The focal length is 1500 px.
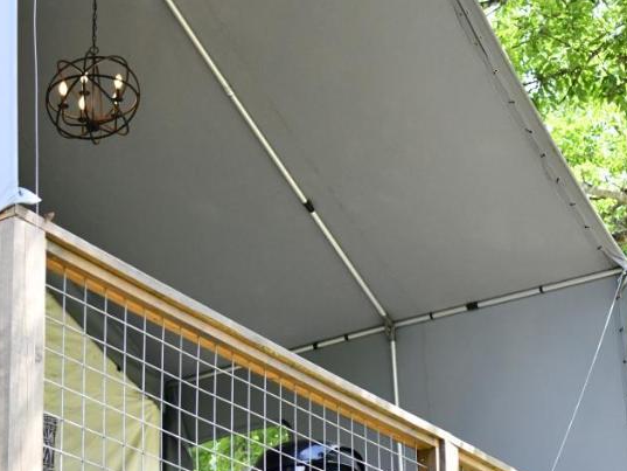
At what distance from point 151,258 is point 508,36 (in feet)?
17.2

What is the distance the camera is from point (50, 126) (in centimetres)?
831

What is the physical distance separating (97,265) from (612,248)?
4269 mm

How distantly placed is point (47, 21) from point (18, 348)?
4.13 metres

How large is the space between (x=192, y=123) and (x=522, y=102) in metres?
1.89

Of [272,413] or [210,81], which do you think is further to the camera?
[272,413]

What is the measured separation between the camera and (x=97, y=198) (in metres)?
8.73

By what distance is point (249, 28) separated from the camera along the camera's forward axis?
7.79m

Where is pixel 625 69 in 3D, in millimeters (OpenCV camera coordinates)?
(2181, -1163, 10447)

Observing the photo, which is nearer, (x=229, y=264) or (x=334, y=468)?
(x=334, y=468)

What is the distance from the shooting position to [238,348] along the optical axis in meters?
5.05

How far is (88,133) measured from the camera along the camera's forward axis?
317 inches

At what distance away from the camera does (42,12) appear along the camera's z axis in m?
7.84

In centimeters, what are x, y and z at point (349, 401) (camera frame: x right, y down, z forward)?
(13, 62, 561)

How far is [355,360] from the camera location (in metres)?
9.24

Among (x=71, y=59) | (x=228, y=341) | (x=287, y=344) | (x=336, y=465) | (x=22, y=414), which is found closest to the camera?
(x=22, y=414)

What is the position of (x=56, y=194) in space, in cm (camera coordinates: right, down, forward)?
(-146, -23, 873)

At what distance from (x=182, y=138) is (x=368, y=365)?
1862 millimetres

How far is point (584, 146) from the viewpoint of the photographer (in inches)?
573

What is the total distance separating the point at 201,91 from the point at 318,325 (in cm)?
187

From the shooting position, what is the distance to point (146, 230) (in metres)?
8.86

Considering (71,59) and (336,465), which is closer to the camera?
(336,465)

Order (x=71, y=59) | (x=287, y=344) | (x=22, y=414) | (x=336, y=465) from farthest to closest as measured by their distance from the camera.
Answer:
1. (x=287, y=344)
2. (x=71, y=59)
3. (x=336, y=465)
4. (x=22, y=414)
